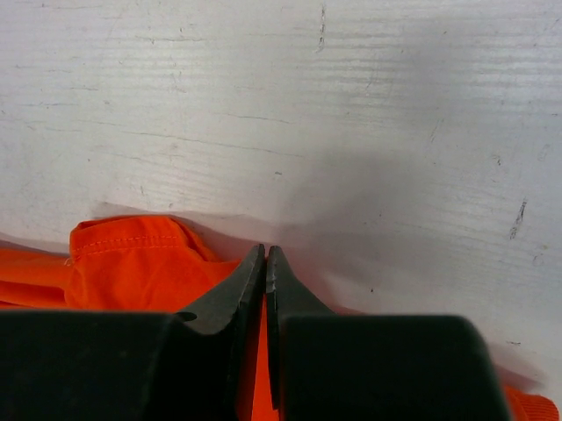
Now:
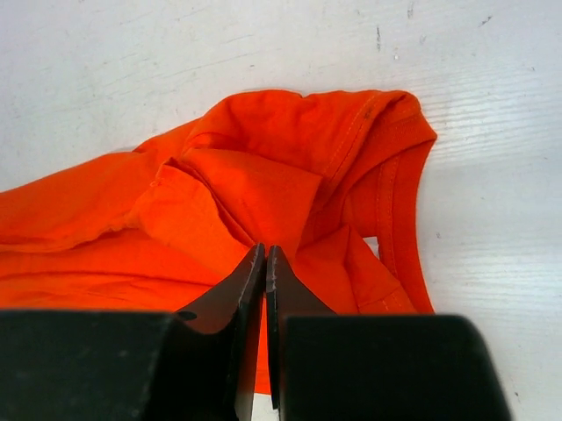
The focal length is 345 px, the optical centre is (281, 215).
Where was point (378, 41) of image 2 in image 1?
[516, 224]
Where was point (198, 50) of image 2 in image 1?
[185, 110]
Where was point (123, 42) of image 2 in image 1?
[48, 42]
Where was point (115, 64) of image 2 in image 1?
[36, 75]
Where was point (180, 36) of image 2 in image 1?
[153, 72]
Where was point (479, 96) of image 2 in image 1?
out of view
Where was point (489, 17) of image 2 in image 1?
out of view
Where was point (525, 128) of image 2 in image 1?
out of view
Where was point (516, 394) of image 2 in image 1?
out of view
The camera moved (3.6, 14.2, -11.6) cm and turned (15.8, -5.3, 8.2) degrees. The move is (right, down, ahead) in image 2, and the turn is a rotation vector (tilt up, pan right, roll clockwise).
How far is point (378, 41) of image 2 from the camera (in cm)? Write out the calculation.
Same point in image 1: (516, 224)
Lens distortion: small
Corrected for the turn = (516, 224) rotated by (-15.8, 5.3, -8.2) degrees = (581, 286)
Parallax in y = 286 - 41 = 245 px
Pixels from centre = 286 - 215 = 71 px
Depth = (focal length × move down - pixels from centre × move ahead) / parallax = (345 × 14.2 - 71 × (-11.6)) / 245 = (4899 - (-823.6)) / 245 = 5722.6 / 245 = 23.4 cm
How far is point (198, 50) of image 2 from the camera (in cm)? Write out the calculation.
Same point in image 1: (185, 110)
Lens distortion: small
Corrected for the turn = (185, 110) rotated by (-15.8, 5.3, -8.2) degrees = (215, 221)
Parallax in y = 221 - 50 = 171 px
Pixels from centre = 221 - 215 = 6 px
Depth = (focal length × move down - pixels from centre × move ahead) / parallax = (345 × 14.2 - 6 × (-11.6)) / 171 = (4899 - (-69.6)) / 171 = 4968.6 / 171 = 29.1 cm
